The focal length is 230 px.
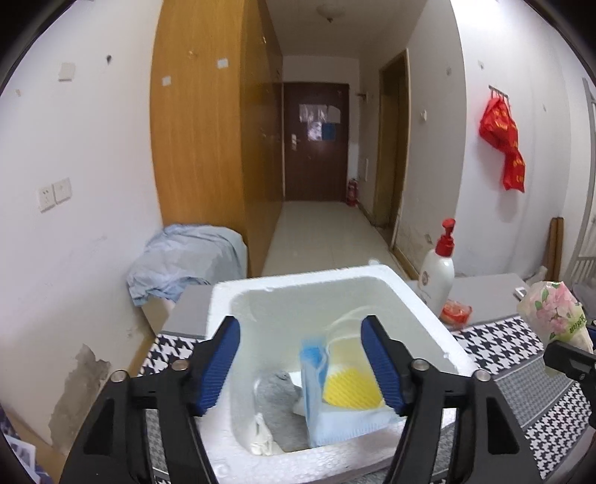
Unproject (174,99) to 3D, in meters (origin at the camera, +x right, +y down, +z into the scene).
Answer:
(-0.717, -0.912, 0.930)

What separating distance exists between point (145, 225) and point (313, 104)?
3.098 m

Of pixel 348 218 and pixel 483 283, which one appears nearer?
pixel 483 283

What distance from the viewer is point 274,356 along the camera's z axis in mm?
238

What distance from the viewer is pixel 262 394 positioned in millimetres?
223

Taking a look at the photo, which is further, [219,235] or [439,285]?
[219,235]

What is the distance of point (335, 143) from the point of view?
10.799 ft

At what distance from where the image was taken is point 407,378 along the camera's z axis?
0.224ft

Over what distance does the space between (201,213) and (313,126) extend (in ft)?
8.940

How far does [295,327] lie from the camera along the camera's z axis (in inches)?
8.78

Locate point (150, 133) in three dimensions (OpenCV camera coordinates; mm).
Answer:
(-905, -759, 1016)

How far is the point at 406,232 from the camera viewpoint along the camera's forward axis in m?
1.862

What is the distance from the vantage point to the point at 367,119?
105.14 inches

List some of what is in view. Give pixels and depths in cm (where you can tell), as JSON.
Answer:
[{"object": "white foam box", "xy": [276, 287], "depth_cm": 20.4}, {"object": "yellow sponge", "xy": [352, 387], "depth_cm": 24.5}, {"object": "grey sock", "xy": [278, 395], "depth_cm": 22.2}, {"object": "bag", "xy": [555, 313]}, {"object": "blue mask pack", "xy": [313, 376]}]

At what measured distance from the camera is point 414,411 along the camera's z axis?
0.052m

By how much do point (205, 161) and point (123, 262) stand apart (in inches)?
28.07

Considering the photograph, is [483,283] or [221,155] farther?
[221,155]

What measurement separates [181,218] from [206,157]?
42.8 centimetres
